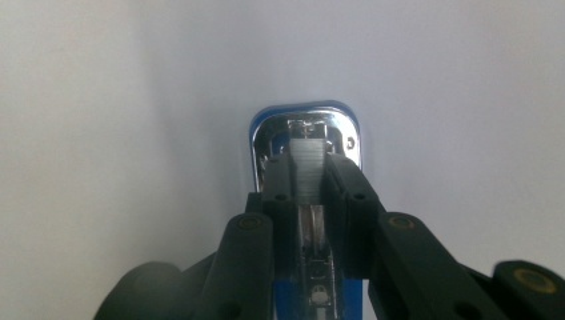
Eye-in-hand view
- Depth of the stapler seen at (305, 128) from the viewer?
- 14.2 cm.
- Where along the depth axis is the spot at pixel (545, 236), counting from the camera?
- 16.5 cm.
- From the spot at pixel (268, 152), how far is the stapler seen at (305, 128)?
- 2.2 cm.
- How far is the spot at pixel (140, 255) from me, looking through this camera?
- 17.2 cm.
- Estimate how far from the lens the spot at pixel (348, 150) is.
- 14.4 cm.
- Can you tell how far the spot at pixel (188, 67) is from the camera?
- 15.5 cm.
